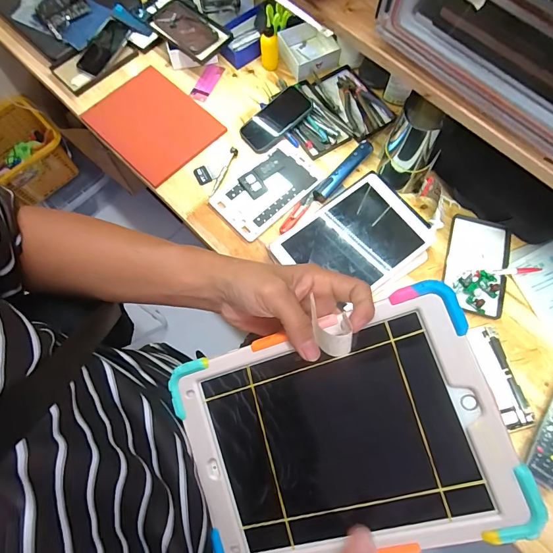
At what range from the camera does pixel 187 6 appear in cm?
79.8

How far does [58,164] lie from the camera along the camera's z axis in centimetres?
122.0

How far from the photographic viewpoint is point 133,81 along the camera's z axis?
0.780m

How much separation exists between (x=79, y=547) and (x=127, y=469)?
0.054 metres

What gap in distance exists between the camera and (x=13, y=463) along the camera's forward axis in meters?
0.183

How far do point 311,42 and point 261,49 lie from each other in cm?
12.5

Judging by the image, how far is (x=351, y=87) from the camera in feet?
2.500

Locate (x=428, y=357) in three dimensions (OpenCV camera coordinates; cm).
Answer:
(23.9, 12.8, 57.5)

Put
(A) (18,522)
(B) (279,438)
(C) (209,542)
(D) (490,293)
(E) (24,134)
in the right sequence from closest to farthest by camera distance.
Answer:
(A) (18,522) < (C) (209,542) < (B) (279,438) < (D) (490,293) < (E) (24,134)

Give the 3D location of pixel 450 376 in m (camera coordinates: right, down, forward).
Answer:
(0.130, 0.074, 0.273)

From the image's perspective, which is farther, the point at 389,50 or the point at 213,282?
the point at 389,50

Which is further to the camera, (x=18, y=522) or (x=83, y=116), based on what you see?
(x=83, y=116)

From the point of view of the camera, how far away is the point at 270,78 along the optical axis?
2.539ft

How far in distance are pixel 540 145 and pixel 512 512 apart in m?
0.347

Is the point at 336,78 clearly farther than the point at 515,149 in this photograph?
Yes

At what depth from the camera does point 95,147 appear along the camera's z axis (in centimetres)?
111.7

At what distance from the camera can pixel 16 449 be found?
0.188 meters

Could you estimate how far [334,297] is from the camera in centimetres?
30.4

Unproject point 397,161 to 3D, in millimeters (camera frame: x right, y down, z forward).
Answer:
(219, -207, 661)

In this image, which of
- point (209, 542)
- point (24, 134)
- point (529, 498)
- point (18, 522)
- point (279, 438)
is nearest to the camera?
point (18, 522)

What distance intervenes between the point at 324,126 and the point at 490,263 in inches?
16.00

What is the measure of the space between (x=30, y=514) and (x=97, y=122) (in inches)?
30.42

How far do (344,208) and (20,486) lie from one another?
59.6 cm
